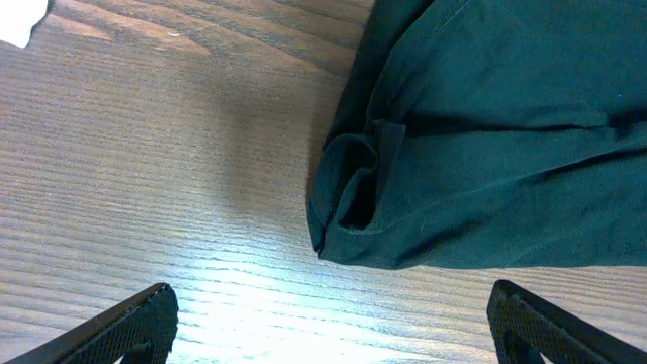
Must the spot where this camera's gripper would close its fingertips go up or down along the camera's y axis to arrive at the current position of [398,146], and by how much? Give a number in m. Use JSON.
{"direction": "up", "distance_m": 0.056}

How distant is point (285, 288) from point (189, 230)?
0.070 meters

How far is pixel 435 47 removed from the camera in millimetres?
220

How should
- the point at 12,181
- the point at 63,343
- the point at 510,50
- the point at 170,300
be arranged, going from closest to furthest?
the point at 63,343
the point at 170,300
the point at 12,181
the point at 510,50

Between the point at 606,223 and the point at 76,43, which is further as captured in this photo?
the point at 606,223

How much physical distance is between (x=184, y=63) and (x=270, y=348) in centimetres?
18.7

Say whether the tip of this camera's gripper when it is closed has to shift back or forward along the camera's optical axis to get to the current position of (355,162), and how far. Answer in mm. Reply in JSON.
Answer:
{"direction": "forward", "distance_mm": 111}

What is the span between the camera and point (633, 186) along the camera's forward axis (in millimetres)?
236

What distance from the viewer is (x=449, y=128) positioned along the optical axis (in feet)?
0.723

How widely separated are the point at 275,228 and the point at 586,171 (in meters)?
0.223

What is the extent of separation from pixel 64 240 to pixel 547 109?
32.6 centimetres

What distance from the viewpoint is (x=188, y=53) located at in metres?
0.204

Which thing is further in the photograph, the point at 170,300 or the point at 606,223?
the point at 606,223

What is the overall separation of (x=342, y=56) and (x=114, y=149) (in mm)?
154

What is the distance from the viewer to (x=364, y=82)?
0.214 m

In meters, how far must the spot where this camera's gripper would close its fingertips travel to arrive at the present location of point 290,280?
0.119

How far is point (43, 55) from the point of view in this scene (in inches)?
7.64

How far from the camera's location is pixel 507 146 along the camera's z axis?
0.734ft

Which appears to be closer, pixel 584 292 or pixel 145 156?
pixel 145 156

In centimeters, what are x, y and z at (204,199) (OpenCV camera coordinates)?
(-7.5, 1.1, 20.4)

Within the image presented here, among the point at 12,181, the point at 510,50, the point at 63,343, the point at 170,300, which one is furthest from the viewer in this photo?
the point at 510,50

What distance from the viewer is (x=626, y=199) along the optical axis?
0.236 meters

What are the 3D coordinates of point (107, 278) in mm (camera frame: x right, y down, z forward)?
(-132, 58, 196)

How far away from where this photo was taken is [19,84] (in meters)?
0.192

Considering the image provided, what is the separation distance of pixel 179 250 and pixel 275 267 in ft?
0.196

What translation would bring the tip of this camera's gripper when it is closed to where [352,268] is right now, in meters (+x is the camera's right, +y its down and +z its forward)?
(0.018, 0.022, 0.119)

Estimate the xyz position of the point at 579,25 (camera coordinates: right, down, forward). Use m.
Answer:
(0.183, -0.113, 0.235)
